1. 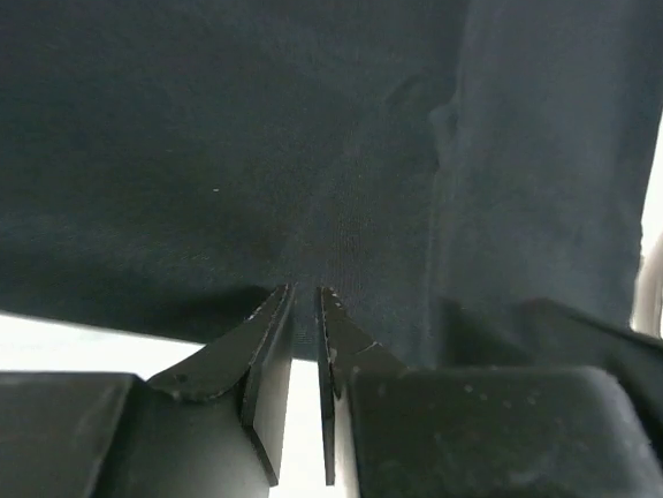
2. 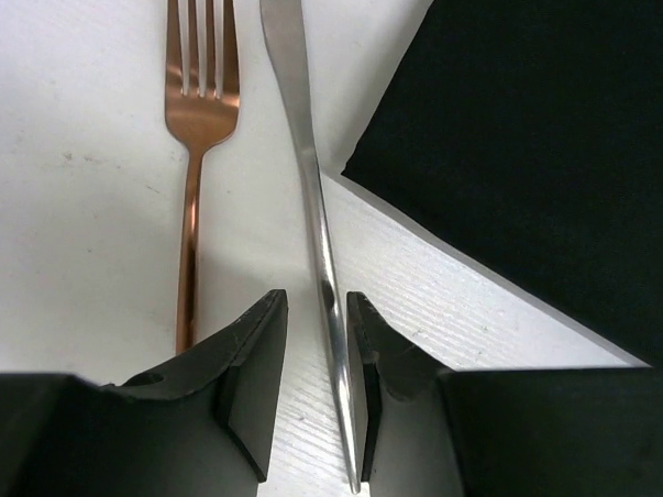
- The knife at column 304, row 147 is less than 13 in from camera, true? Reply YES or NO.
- YES
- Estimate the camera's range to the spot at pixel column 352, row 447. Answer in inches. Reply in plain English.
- Roughly 7 in from the viewpoint.
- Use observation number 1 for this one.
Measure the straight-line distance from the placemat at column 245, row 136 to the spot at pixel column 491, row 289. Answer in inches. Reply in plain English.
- About 7 in, straight-line.
